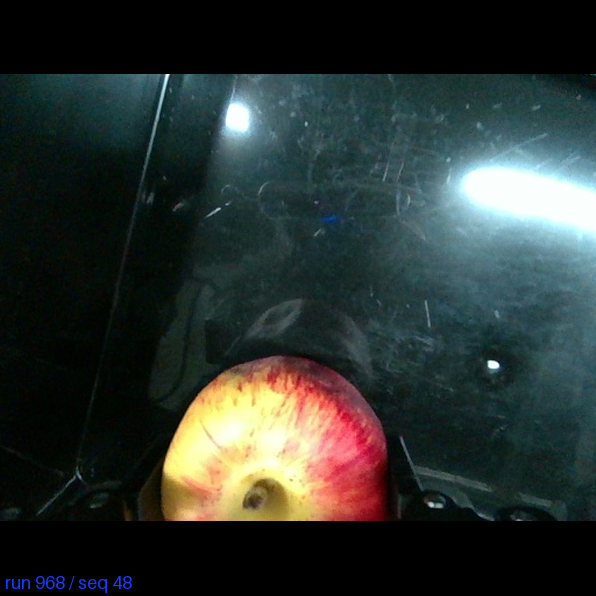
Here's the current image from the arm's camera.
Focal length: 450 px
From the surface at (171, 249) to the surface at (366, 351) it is 8.5cm.
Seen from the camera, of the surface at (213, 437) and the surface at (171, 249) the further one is the surface at (171, 249).
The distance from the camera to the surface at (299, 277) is 17.2cm.
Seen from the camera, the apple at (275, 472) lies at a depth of 11.9cm.
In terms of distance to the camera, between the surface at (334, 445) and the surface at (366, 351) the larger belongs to the surface at (366, 351).
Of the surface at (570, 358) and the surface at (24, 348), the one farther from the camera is the surface at (570, 358).
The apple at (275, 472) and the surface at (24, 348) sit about 8.5cm from each other.
